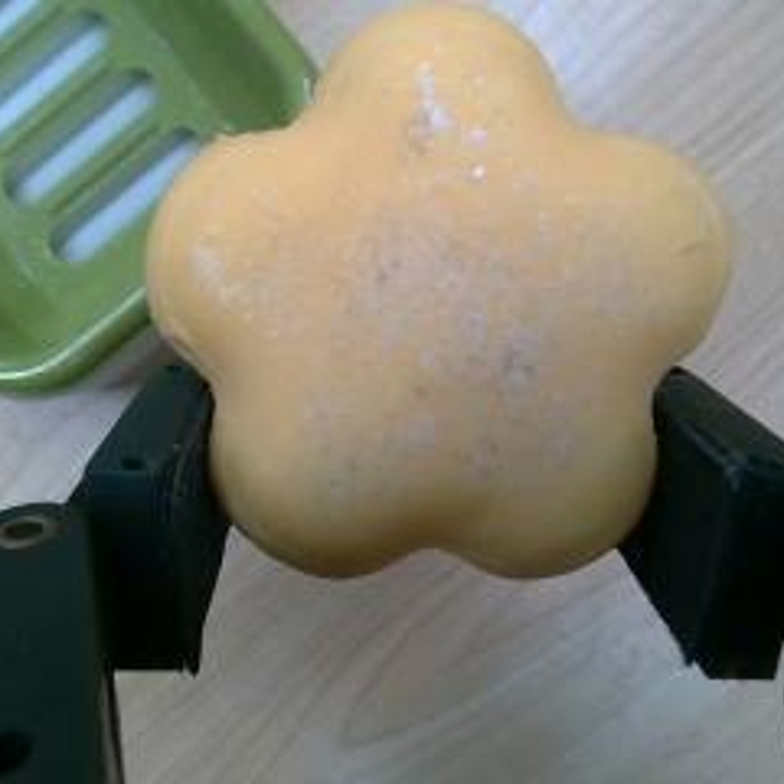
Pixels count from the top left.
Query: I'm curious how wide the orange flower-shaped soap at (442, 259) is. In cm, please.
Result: roughly 6.1 cm
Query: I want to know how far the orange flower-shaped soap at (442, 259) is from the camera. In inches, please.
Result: roughly 2.8 in
